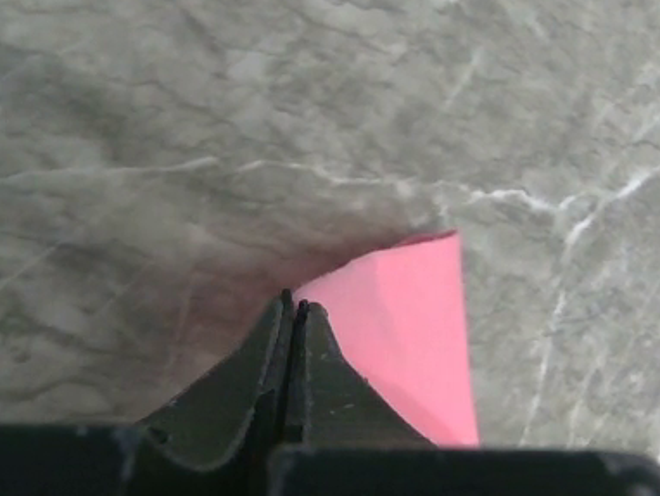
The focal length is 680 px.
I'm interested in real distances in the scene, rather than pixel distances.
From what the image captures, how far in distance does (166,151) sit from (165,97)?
1.5cm

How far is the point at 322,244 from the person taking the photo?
22.2cm

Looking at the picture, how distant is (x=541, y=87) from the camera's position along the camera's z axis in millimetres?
266

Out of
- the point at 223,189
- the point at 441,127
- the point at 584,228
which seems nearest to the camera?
the point at 223,189

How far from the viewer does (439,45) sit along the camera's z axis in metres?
0.234

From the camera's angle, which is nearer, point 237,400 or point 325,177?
point 237,400

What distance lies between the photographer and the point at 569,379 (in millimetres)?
310

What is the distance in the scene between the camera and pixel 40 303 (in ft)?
0.578

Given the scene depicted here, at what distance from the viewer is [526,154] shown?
0.268 m

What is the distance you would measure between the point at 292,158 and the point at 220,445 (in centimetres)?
14.6

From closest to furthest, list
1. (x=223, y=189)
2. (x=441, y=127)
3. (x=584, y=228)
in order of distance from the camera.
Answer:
(x=223, y=189)
(x=441, y=127)
(x=584, y=228)

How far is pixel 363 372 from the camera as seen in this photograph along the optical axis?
0.787ft

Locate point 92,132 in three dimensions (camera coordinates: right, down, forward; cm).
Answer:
(-6.2, -3.0, 17.6)

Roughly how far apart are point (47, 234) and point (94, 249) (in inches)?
0.51

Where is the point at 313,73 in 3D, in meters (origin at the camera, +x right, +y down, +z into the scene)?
(-0.005, -0.054, 0.208)

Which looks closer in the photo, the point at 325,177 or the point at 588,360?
the point at 325,177

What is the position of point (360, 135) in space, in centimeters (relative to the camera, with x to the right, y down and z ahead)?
(1.0, -3.7, 22.2)

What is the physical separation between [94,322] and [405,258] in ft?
0.356

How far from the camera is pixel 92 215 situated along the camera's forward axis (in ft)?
0.589

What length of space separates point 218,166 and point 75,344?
0.063 meters

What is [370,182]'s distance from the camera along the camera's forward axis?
0.748ft

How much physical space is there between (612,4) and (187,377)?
0.228 meters

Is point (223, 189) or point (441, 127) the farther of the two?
point (441, 127)
